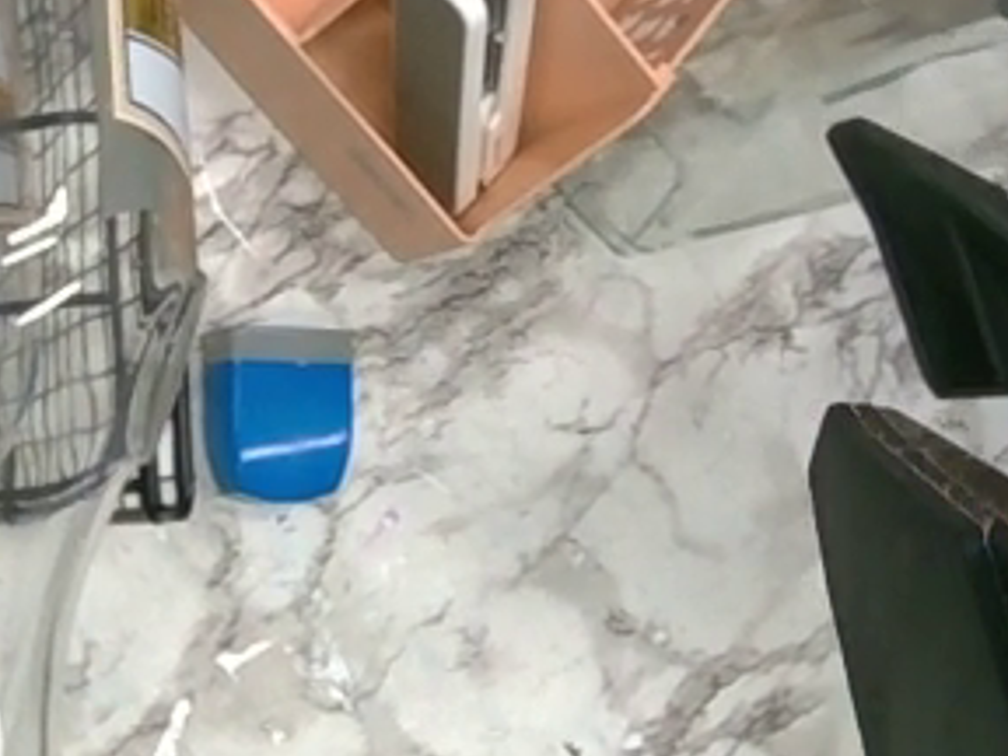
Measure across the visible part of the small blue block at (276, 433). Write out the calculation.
Real span ≈ 5.3 cm
Edges: (276, 327), (276, 505)
Span in pixels = 505 − 327 = 178 px
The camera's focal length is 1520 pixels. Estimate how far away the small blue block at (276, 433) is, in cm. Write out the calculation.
Depth = focal length × real span ÷ span in pixels = 1520 × 5.3 ÷ 178 = 45.3 cm
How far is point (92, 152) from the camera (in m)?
0.254
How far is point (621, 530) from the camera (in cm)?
54.1
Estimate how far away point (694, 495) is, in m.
0.561
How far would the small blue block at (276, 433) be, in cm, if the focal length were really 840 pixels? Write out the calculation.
Depth = focal length × real span ÷ span in pixels = 840 × 5.3 ÷ 178 = 25.0 cm
